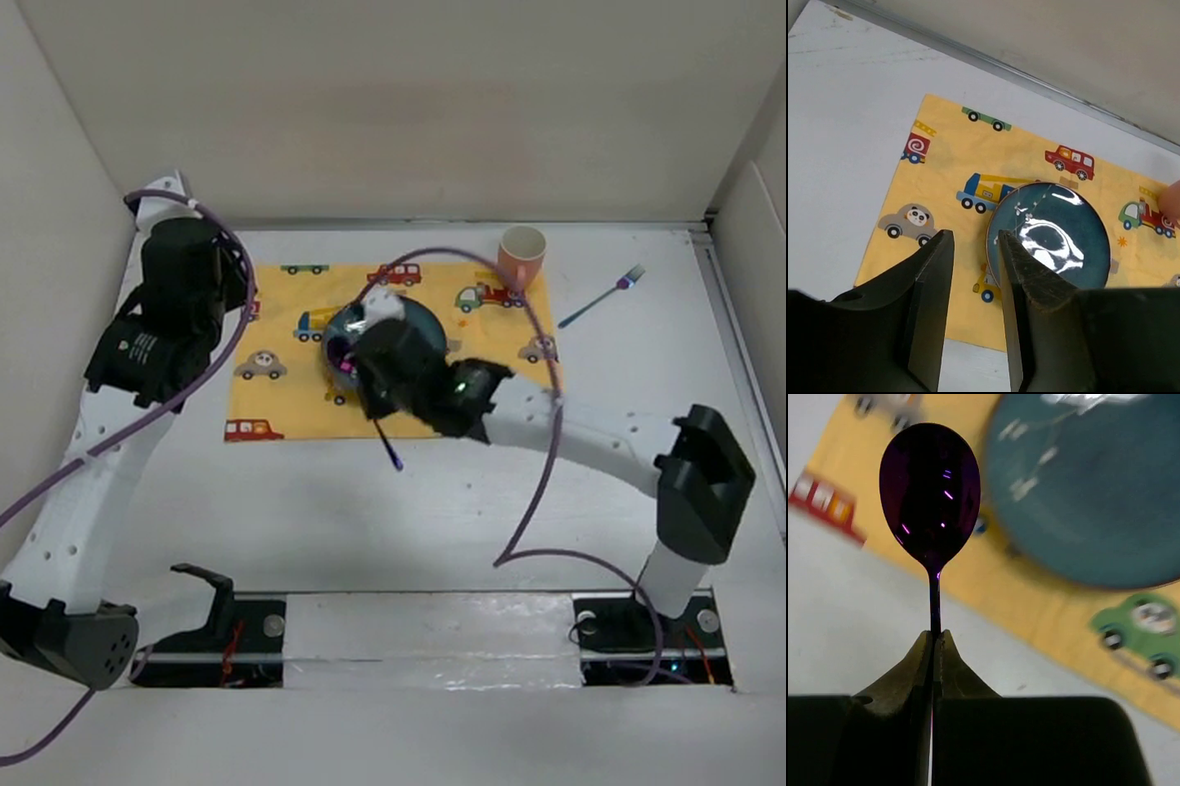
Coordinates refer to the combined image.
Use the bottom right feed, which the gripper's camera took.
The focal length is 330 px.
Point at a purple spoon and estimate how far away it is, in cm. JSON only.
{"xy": [930, 484], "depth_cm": 12.2}
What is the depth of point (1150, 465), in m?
0.262
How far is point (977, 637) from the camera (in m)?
0.293
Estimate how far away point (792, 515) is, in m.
0.327
